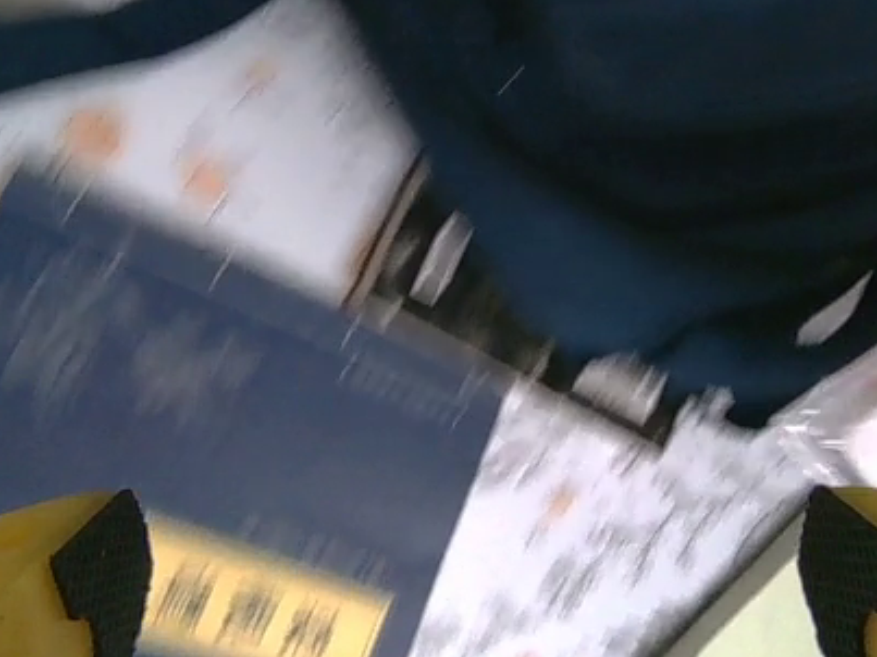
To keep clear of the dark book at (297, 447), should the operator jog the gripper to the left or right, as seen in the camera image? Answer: Right
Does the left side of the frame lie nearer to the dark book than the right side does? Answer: Yes
